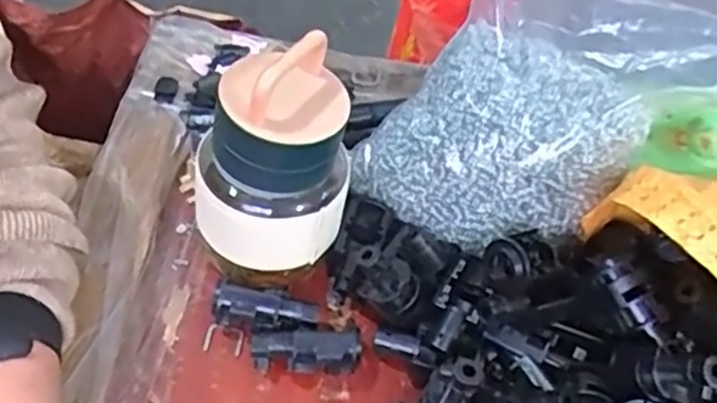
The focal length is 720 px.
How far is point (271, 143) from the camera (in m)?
0.323
